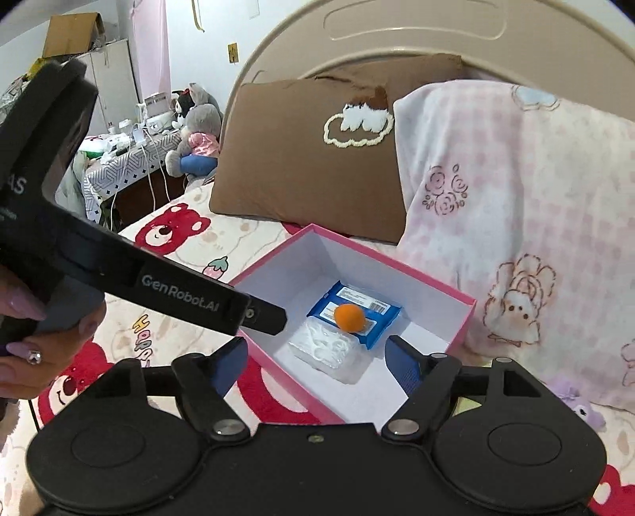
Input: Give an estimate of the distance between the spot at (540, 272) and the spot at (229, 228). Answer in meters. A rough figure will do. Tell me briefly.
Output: Best guess: 0.66 metres.
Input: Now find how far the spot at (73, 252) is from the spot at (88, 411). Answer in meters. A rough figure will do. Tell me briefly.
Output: My estimate is 0.05 metres.
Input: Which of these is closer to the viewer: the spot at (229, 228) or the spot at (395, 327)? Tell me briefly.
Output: The spot at (395, 327) is nearer the lens.
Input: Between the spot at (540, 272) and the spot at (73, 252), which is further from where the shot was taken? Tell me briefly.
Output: the spot at (540, 272)
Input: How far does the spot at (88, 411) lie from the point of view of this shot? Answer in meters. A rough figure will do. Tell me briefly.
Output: The depth is 0.05 metres.
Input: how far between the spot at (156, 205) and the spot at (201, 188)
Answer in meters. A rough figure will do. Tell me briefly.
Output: roughly 0.47 metres
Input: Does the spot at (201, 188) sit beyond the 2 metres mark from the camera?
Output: No
